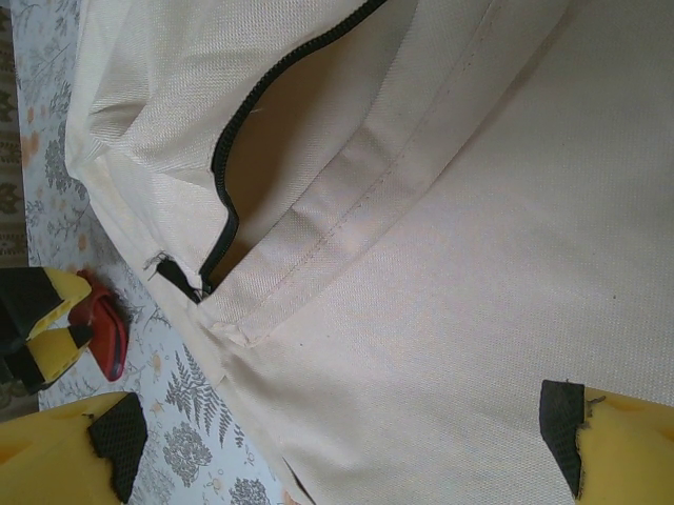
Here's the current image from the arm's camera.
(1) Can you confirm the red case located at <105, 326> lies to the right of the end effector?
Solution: Nope
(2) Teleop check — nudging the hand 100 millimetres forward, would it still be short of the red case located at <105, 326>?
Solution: Yep
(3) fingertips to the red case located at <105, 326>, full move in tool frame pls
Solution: Left 234 millimetres, down 169 millimetres, forward 271 millimetres
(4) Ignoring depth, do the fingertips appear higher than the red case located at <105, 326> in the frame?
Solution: Nope
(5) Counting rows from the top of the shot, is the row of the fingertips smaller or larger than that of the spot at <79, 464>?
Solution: Smaller
